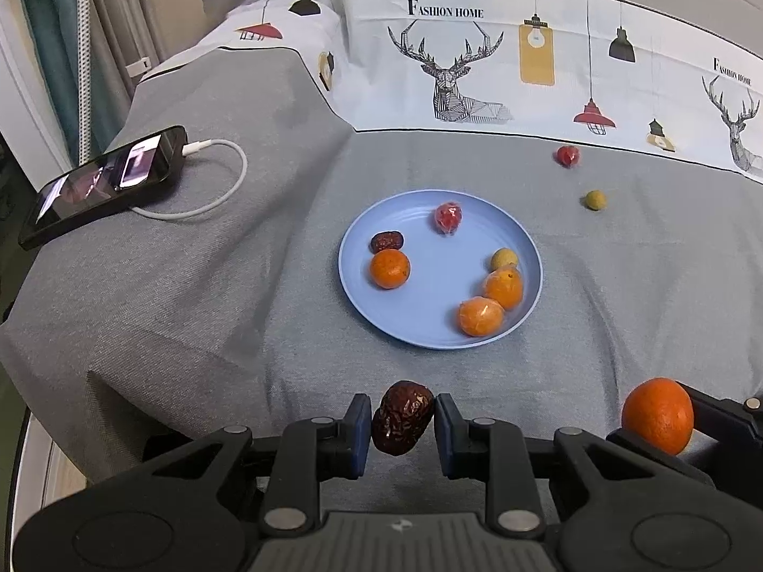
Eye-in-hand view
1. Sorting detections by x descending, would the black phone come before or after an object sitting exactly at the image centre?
after
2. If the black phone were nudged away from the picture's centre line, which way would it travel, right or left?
left
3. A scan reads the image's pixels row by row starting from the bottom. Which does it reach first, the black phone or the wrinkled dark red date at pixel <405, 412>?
the wrinkled dark red date
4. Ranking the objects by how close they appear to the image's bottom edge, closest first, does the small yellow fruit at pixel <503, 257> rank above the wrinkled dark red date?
no
